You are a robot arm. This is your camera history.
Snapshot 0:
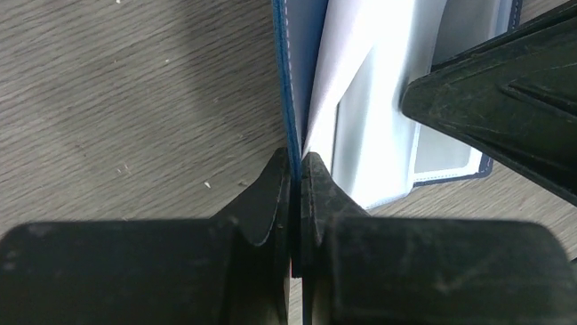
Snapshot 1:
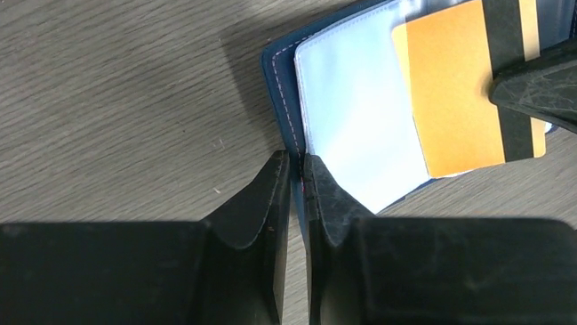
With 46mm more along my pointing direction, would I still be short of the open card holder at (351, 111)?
No
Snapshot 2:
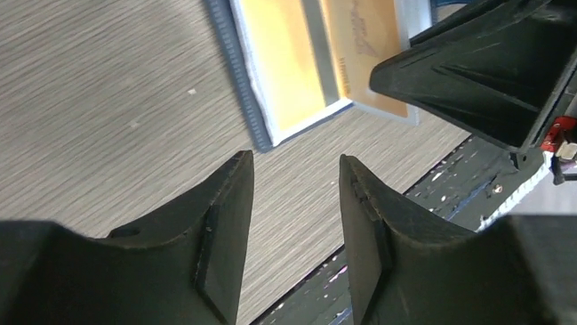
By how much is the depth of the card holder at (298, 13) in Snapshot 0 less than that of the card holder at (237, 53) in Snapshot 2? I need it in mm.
95mm
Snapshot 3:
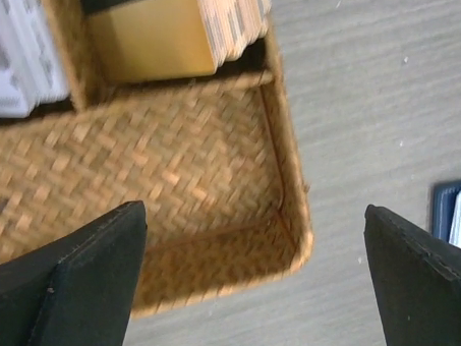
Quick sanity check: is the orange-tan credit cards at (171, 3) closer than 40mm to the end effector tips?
No
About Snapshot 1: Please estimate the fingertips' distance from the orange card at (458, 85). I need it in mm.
About 78mm
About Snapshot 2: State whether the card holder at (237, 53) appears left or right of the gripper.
Left
